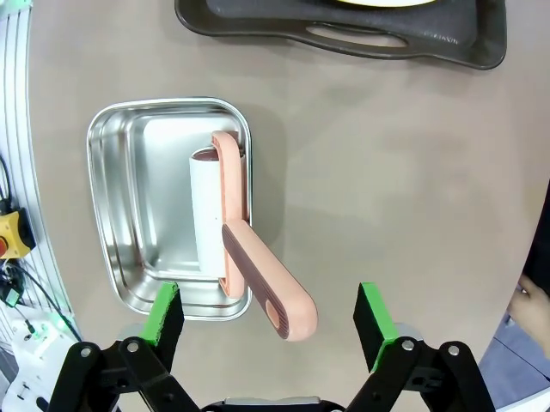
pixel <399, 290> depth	317 mm
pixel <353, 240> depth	295 mm
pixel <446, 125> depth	255 mm
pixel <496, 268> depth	312 mm
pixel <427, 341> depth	348 mm
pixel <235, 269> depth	244 mm
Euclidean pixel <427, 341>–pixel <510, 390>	2526 mm
